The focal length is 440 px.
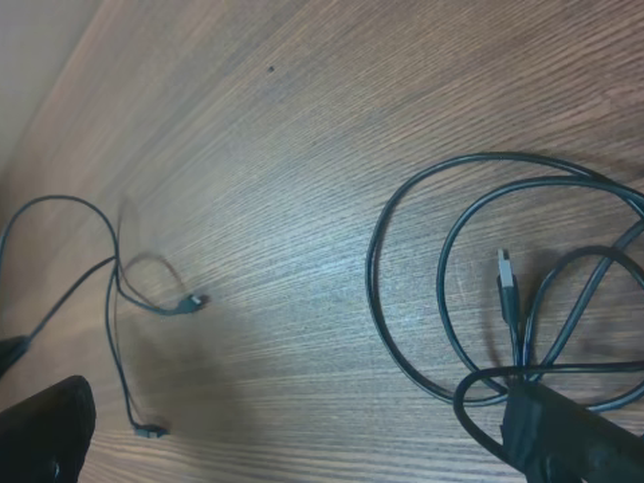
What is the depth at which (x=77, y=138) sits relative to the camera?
0.56 metres

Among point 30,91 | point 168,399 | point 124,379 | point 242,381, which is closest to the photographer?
point 242,381

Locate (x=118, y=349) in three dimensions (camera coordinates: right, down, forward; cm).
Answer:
(-22.4, 11.9, 46.9)

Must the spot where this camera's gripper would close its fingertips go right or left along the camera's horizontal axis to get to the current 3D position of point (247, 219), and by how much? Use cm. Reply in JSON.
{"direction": "left", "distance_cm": 5.2}

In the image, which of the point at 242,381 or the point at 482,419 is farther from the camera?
the point at 242,381

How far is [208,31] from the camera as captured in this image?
36.0 centimetres

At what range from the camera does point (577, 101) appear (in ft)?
0.59

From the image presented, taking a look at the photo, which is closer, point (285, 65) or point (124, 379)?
point (285, 65)

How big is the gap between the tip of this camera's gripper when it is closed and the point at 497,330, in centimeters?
13.5

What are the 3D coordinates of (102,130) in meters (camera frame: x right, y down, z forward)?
(-0.263, -0.133, 0.509)

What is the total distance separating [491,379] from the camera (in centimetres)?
20.2

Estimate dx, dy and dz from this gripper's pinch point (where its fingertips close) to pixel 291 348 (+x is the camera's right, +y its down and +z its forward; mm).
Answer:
(-16, 36, 193)

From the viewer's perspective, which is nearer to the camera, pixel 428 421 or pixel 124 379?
pixel 428 421

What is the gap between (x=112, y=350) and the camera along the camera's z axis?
0.48 meters

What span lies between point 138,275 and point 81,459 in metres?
0.38

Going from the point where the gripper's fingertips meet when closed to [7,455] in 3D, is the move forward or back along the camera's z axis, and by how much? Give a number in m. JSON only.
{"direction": "back", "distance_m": 0.029}

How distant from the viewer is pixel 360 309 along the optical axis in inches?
9.93

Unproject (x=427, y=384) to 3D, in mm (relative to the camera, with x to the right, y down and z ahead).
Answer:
(53, 72, 223)

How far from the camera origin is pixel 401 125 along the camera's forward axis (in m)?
0.23

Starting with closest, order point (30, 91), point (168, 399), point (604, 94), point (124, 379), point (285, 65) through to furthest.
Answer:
point (604, 94)
point (285, 65)
point (168, 399)
point (124, 379)
point (30, 91)

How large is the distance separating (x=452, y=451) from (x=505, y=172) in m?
0.14

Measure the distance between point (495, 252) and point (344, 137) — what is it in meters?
0.11

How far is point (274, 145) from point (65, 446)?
0.809 feet

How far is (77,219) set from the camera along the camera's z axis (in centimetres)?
56.0

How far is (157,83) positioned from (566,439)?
439 millimetres

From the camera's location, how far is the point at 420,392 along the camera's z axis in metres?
0.23

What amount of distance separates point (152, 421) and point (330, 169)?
0.32 m
